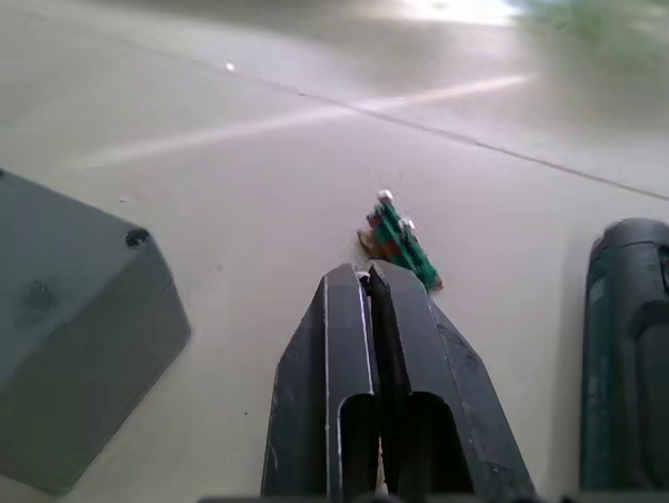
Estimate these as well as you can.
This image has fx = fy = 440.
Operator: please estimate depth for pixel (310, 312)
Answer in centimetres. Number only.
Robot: 7.7
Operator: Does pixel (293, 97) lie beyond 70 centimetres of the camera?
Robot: nope
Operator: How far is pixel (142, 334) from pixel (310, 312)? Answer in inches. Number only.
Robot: 3.4
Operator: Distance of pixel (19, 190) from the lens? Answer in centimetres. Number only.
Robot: 14.0
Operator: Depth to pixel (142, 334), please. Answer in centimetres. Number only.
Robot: 14.0
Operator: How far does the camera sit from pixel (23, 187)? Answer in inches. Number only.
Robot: 5.5
